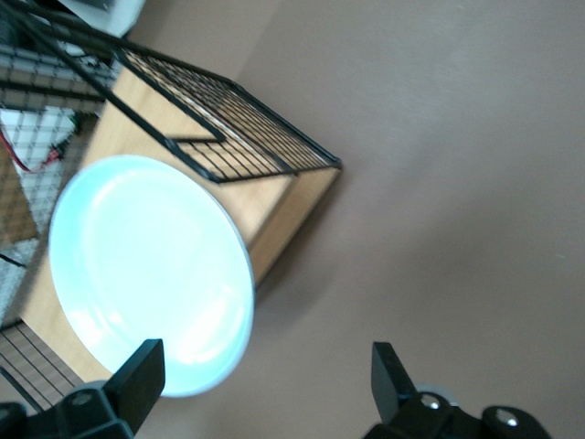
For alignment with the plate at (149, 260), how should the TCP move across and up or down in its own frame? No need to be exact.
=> left: 4 inches, up: 1 inch
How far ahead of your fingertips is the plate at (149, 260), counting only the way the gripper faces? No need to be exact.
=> 5 inches
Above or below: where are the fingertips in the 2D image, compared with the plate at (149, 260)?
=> below
